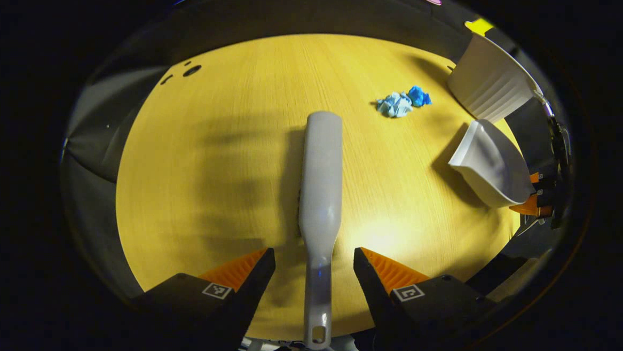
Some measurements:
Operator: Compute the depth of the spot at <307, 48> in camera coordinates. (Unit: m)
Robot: 0.29 meters
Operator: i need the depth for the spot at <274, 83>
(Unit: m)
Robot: 0.25 meters
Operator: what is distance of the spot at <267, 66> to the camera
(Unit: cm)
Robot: 26 centimeters
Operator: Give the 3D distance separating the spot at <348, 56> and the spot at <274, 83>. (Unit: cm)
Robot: 19 centimeters
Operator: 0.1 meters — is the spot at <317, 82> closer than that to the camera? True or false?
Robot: false
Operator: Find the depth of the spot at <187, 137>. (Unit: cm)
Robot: 21 centimeters
